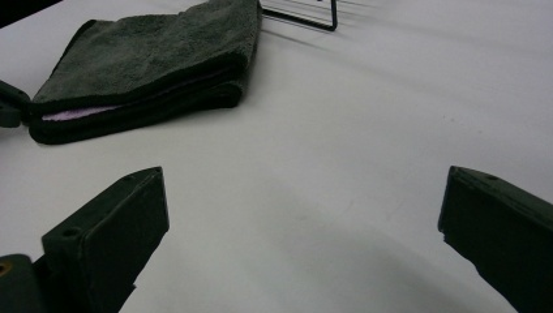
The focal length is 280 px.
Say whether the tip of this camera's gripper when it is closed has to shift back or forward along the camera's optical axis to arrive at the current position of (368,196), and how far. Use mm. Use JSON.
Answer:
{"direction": "forward", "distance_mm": 34}

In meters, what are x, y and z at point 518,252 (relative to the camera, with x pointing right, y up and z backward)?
(0.058, -0.023, -0.067)

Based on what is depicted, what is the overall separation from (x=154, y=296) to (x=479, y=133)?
0.190 meters

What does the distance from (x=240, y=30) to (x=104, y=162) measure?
147 mm

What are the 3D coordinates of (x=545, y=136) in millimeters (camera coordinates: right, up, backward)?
(141, 10, -147)

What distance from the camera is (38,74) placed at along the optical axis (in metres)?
0.323

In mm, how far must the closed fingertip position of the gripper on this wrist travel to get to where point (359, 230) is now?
49

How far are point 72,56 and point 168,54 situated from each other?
0.375 ft

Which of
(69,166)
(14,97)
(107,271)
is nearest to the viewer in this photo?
(107,271)

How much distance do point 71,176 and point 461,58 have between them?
0.289m

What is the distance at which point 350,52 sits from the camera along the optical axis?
0.741 feet

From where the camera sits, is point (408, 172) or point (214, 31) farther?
point (214, 31)

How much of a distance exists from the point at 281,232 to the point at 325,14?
22.1cm

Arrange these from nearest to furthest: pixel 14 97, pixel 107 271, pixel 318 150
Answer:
1. pixel 107 271
2. pixel 318 150
3. pixel 14 97

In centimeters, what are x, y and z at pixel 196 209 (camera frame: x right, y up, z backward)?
(-4.6, -3.1, -16.3)

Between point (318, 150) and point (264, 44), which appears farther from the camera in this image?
point (264, 44)

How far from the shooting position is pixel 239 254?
0.462 feet

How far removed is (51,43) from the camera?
377 mm

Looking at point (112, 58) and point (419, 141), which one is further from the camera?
point (112, 58)

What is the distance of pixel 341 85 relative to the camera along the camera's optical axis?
20.4cm

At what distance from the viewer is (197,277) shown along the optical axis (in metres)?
0.138

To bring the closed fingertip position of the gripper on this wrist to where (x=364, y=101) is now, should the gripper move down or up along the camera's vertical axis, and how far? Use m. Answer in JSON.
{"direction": "up", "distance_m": 0.043}

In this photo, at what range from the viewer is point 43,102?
8.92 inches

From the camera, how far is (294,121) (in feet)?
0.625

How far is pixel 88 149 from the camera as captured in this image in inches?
8.56

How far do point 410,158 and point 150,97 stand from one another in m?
0.184

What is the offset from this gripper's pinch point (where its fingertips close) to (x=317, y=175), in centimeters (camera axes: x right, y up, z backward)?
(1.5, -0.4, -4.8)
